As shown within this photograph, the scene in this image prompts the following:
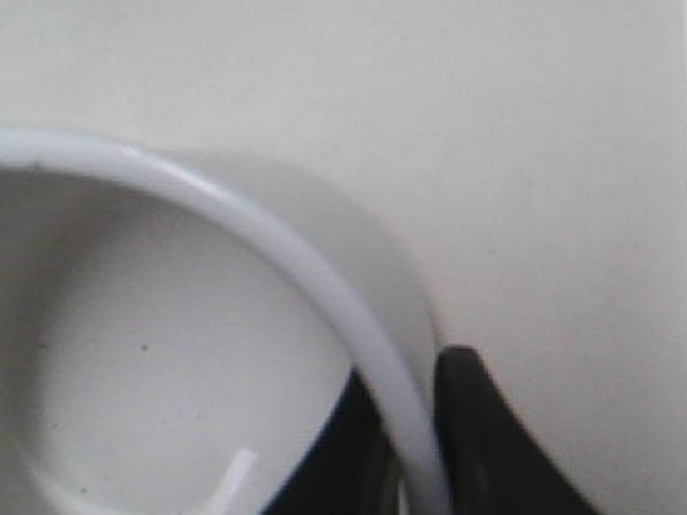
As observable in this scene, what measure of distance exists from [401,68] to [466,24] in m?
0.020

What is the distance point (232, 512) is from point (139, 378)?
0.103 ft

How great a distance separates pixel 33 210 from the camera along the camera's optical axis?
0.155 m

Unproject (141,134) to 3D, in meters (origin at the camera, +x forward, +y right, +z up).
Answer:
(0.202, -0.045, 0.028)

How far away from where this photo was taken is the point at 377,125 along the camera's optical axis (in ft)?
0.680

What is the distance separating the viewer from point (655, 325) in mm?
211

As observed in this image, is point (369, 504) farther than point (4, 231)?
No

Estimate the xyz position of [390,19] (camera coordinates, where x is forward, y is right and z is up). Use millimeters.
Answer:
(208, 11, 56)

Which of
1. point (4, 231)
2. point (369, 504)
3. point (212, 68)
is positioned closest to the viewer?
point (369, 504)

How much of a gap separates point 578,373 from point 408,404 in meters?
0.121

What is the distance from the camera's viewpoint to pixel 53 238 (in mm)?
169

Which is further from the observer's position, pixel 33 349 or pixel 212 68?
pixel 212 68

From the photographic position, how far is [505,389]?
0.682 ft

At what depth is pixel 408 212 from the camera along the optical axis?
207 mm

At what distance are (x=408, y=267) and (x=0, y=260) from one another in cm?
8.7

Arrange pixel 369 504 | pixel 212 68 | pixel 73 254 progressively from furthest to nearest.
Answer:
pixel 212 68
pixel 73 254
pixel 369 504

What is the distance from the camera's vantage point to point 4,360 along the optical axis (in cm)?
17.2

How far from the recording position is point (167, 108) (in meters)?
0.203

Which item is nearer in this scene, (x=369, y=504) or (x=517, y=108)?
(x=369, y=504)

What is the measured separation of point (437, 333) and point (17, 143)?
0.121 metres

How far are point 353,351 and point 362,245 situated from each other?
4.07 inches

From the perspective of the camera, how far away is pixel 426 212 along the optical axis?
0.682 feet

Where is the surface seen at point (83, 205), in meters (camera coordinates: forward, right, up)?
(0.168, -0.047, 0.010)
